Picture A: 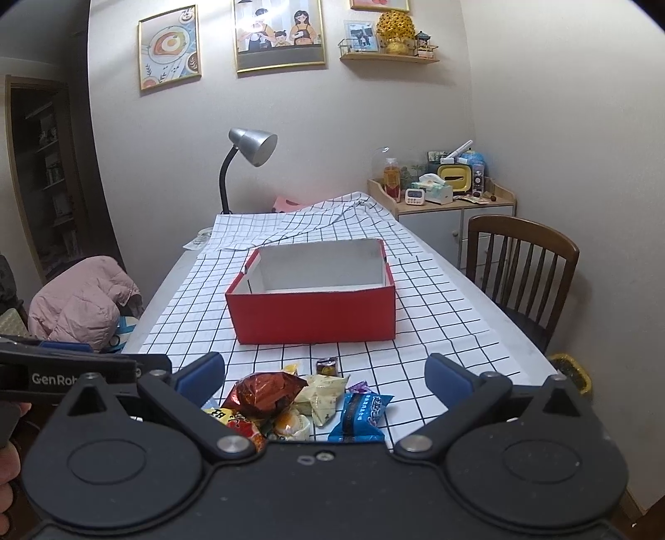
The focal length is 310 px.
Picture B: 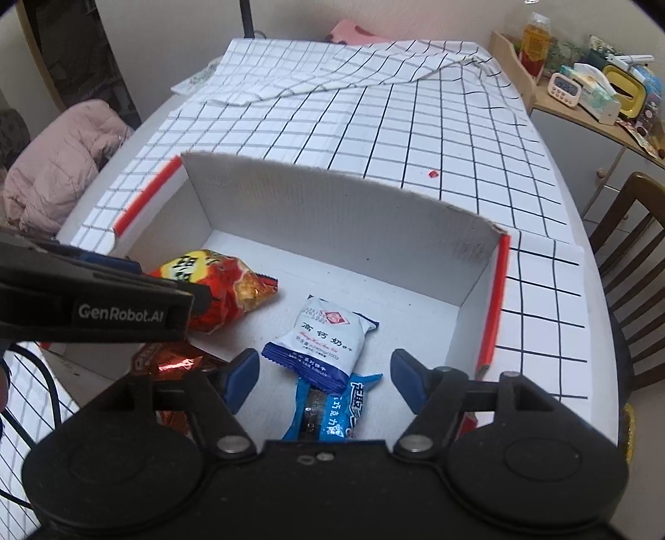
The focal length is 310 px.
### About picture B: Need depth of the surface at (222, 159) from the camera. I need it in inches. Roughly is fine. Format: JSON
{"estimate_in": 9}

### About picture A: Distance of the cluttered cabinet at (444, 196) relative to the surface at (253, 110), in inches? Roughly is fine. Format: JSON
{"estimate_in": 35}

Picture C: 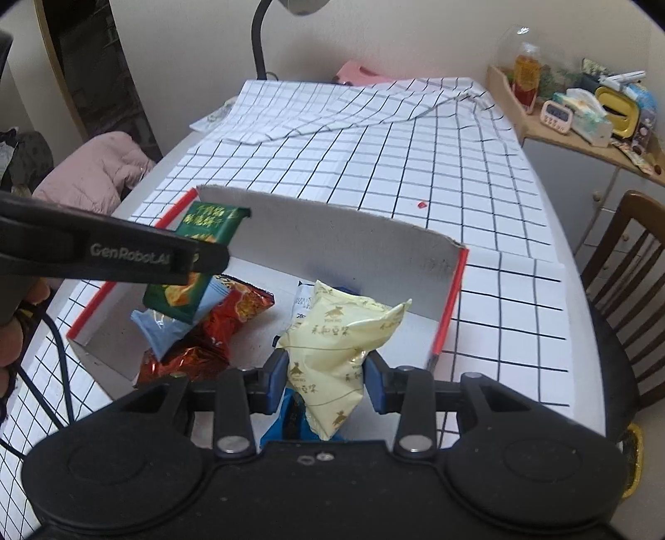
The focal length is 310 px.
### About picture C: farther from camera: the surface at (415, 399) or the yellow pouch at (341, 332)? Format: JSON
{"estimate": "yellow pouch at (341, 332)"}

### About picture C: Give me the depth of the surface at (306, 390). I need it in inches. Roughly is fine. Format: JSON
{"estimate_in": 5}

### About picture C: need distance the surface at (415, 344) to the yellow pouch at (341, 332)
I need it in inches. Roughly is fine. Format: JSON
{"estimate_in": 7}

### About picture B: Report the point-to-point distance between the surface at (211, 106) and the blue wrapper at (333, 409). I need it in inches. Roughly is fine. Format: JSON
{"estimate_in": 22}

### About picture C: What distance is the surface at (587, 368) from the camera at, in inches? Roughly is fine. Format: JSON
{"estimate_in": 9}

